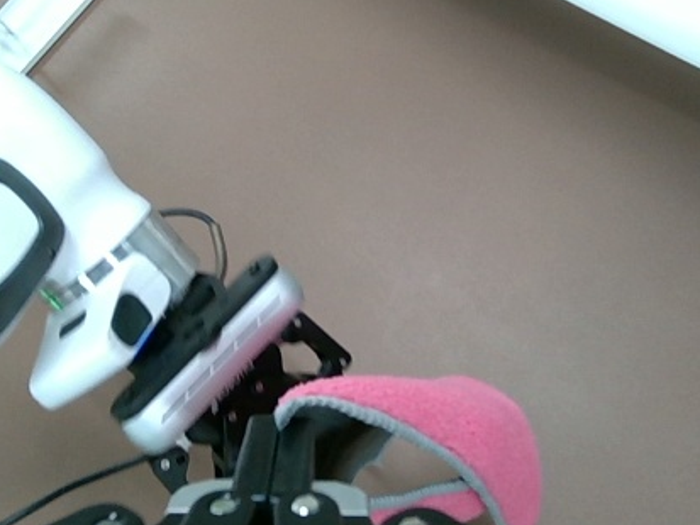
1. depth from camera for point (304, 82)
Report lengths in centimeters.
73.1 centimeters.
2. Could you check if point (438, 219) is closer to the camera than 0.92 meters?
Yes.
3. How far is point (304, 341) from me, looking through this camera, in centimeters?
43.6 centimeters.
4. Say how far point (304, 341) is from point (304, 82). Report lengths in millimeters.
391 millimeters.
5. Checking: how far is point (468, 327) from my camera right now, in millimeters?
609 millimeters.
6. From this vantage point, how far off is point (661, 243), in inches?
23.7 inches.
